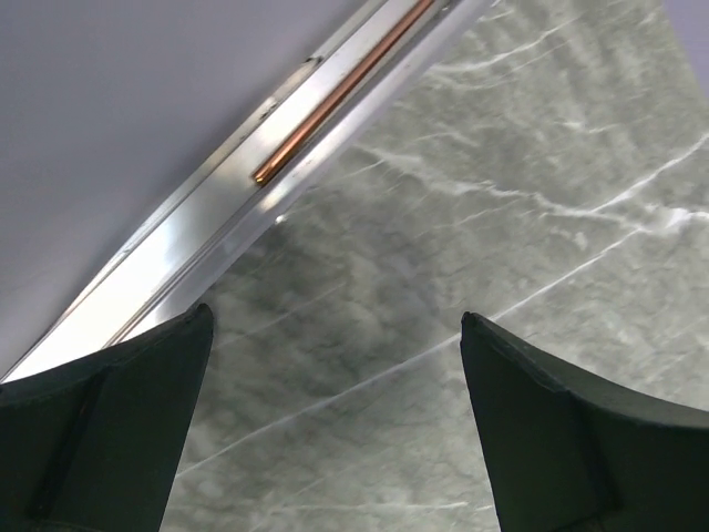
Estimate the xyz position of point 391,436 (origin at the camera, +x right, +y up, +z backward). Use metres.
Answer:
(0.016, -0.071, -0.184)

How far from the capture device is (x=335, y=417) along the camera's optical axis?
0.574 ft

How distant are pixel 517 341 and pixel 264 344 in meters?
0.089

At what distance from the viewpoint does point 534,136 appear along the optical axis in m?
0.174

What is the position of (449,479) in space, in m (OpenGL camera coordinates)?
(0.044, -0.097, -0.198)

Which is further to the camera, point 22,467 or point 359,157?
point 359,157

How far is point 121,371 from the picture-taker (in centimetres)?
9.2

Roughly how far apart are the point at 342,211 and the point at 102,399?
0.098m

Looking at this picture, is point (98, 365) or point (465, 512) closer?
point (98, 365)

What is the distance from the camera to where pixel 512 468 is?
4.10 inches

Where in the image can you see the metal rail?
(288, 144)

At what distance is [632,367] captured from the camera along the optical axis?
0.712 ft

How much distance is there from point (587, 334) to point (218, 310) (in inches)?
6.58

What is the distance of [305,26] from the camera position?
0.514 ft

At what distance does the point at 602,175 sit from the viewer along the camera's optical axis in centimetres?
18.8

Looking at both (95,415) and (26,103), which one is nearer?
(95,415)

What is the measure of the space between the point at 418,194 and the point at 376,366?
70mm

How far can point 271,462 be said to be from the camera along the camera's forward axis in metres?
0.171
